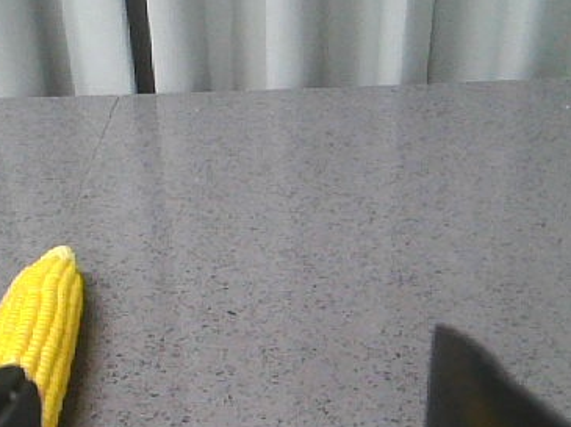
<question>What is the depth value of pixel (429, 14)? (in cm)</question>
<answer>76.2cm</answer>
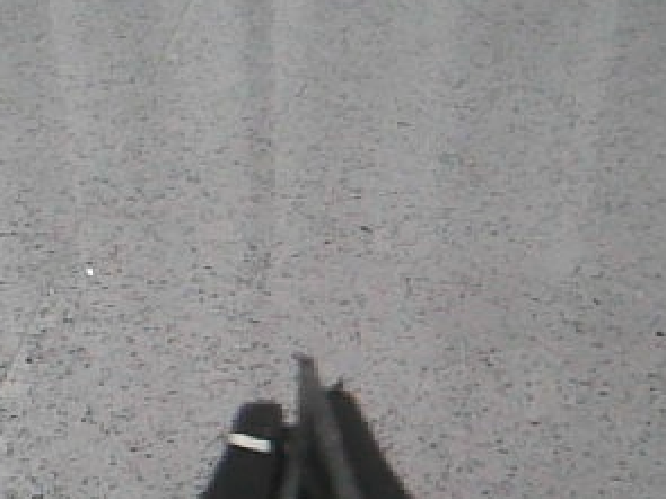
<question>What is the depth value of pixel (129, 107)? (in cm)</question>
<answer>56.2cm</answer>
